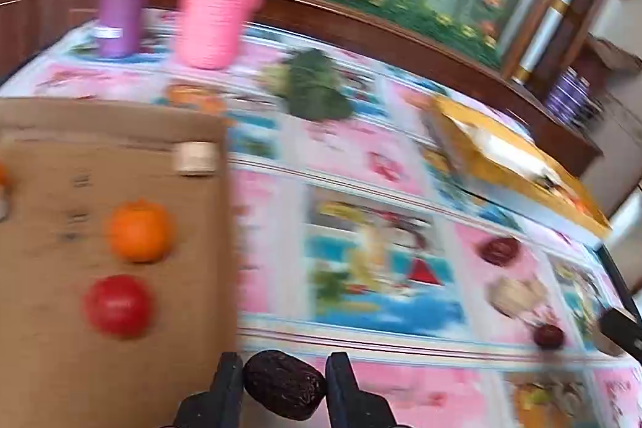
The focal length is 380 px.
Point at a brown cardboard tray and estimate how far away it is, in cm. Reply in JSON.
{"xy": [39, 373], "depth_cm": 14.8}
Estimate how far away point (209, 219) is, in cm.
24.2
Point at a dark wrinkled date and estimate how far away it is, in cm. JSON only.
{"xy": [285, 393], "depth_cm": 11.3}
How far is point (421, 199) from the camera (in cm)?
33.9
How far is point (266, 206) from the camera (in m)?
0.271
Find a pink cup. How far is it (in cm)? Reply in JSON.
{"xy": [216, 8], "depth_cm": 33.9}
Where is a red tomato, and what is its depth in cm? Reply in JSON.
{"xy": [118, 305], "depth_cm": 15.9}
